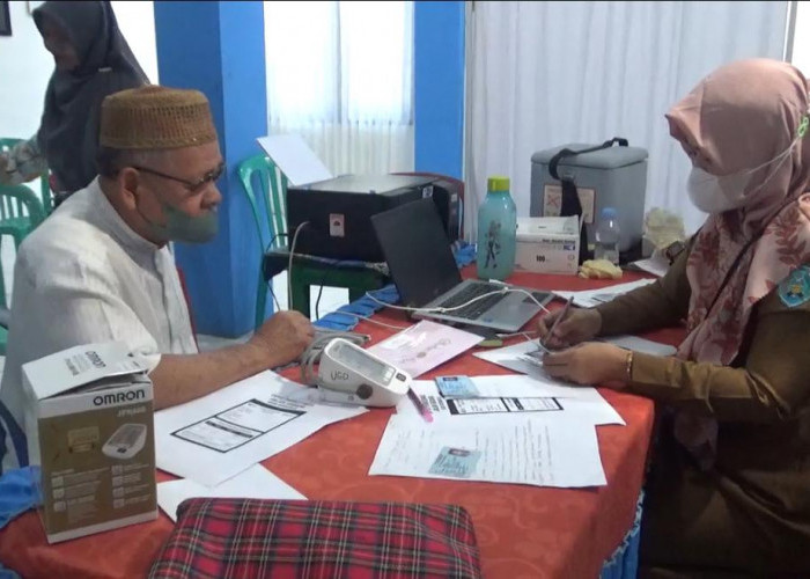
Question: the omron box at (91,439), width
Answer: ~0.14 metres

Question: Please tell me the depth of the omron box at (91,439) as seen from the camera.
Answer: ~1.32 metres

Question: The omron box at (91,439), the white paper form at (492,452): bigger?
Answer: the white paper form

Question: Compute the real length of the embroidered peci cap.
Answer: ~0.16 metres

